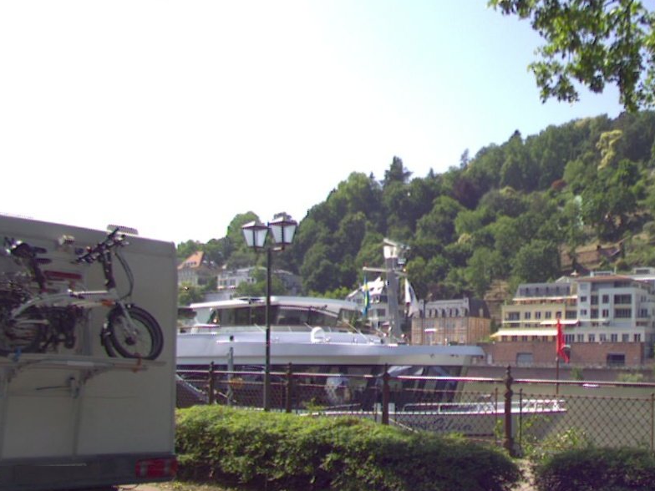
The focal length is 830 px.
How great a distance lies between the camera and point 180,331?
6.37 metres

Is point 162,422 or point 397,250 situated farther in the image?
point 397,250

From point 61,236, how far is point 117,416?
1395 mm

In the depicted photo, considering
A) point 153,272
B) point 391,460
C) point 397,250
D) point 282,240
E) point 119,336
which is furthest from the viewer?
point 397,250

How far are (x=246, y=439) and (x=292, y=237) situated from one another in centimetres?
641

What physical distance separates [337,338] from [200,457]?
2689cm

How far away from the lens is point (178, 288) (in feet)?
23.8

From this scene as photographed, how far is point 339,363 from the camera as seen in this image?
2972 cm

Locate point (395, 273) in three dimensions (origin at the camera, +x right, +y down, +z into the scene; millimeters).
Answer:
(2695, 1081, 32626)

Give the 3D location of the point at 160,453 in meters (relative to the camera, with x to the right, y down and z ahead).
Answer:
(-1.34, 1.65, 6.89)

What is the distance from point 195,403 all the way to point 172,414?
23 centimetres

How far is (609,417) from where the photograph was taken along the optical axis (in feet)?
33.6

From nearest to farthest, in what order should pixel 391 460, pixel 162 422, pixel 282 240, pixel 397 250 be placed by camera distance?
1. pixel 162 422
2. pixel 391 460
3. pixel 282 240
4. pixel 397 250

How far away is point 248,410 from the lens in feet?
32.8

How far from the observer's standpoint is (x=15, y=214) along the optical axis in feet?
21.3

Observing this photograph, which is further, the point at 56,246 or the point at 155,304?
the point at 155,304

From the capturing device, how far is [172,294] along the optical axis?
278 inches

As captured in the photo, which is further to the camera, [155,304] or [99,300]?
[155,304]

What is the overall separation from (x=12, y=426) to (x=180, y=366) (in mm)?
1196

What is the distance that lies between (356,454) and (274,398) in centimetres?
787

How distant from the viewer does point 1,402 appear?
6.19 m

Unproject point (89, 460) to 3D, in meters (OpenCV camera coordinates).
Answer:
(-1.79, 1.60, 6.52)

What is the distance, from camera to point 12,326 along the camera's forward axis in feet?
19.3
